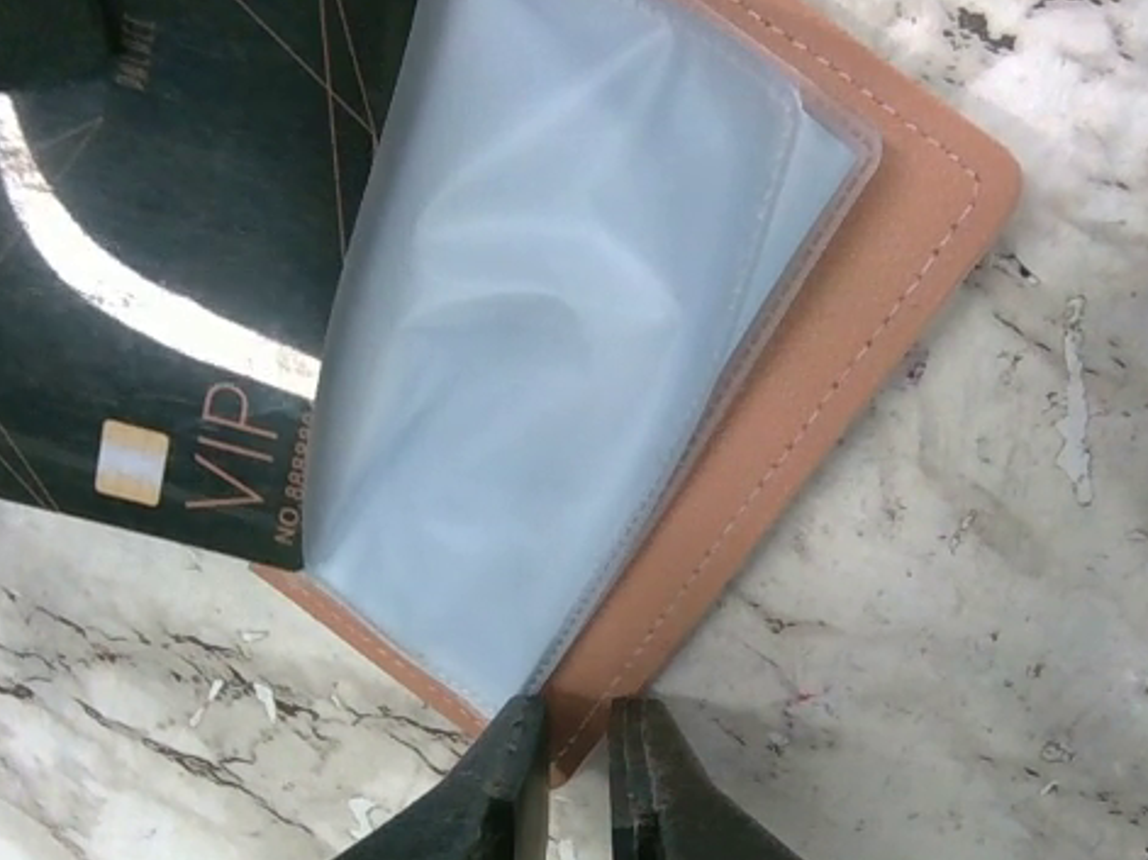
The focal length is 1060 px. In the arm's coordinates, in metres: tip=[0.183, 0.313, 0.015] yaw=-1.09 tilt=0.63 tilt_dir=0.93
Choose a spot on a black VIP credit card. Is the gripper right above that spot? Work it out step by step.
Black VIP credit card: at (140, 198)
Where the gripper would land: (585, 717)
Gap right in the picture ≈ -0.051 m
Gap up in the picture ≈ 0.069 m
Picture right, in the arm's axes = (cos(yaw), sin(yaw)) = (cos(-1.09), sin(-1.09)) = (0.462, -0.887)
Picture up, in the arm's axes = (-sin(yaw), cos(yaw)) = (0.887, 0.462)
Move = gap right × picture right + gap up × picture up = -0.051 × (0.462, -0.887) + 0.069 × (0.887, 0.462) = (0.038, 0.077) m
New position = tip + move = (0.183, 0.313) + (0.038, 0.077) = (0.221, 0.390) m
Length of the move = √(0.038² + 0.077²) = 0.086 m
Lined up (within 0.02 m)? 0.086 ≥ 0.02, so no
